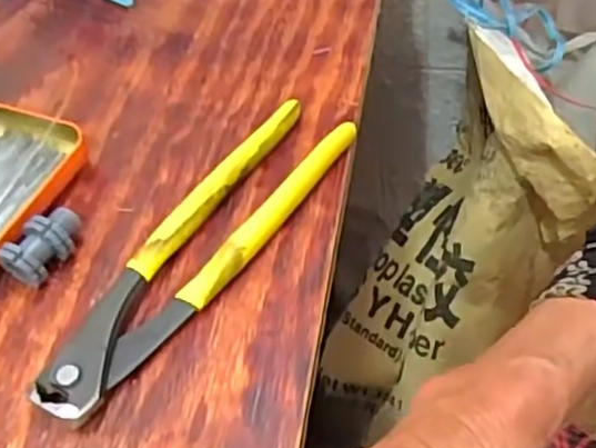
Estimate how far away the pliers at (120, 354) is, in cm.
35.3
